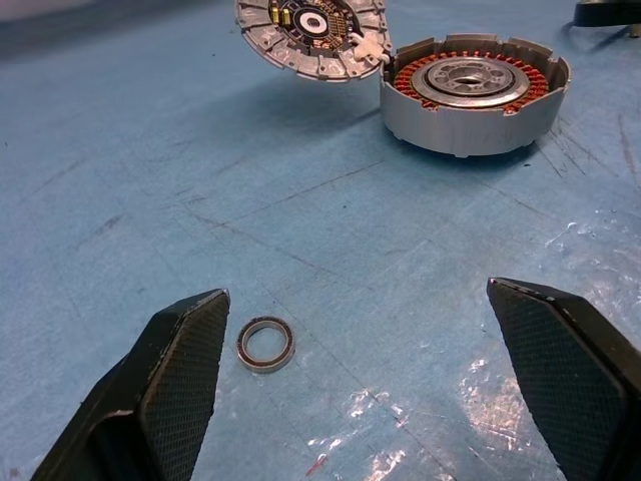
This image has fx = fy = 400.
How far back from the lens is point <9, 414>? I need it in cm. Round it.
about 13 cm
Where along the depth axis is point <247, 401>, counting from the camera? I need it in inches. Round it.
about 5 in
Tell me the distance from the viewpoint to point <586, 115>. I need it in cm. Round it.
about 23 cm
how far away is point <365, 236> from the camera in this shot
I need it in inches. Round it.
about 7 in
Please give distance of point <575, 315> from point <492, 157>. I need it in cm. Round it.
about 15 cm
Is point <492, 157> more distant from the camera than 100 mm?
yep
